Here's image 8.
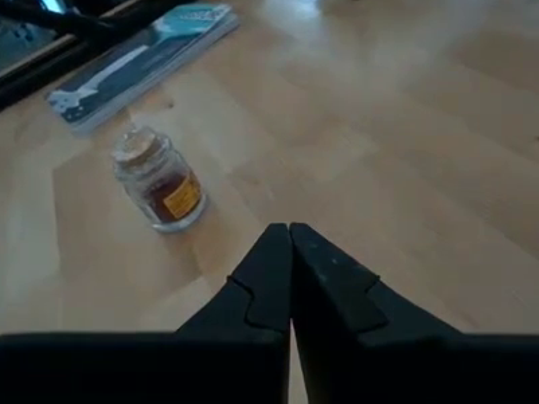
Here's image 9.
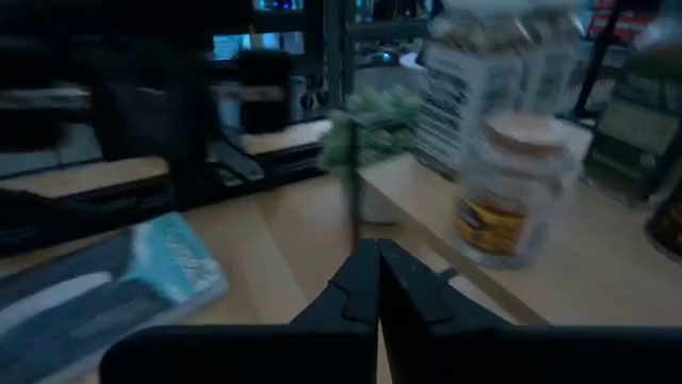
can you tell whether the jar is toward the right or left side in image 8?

left

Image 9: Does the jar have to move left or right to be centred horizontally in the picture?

left

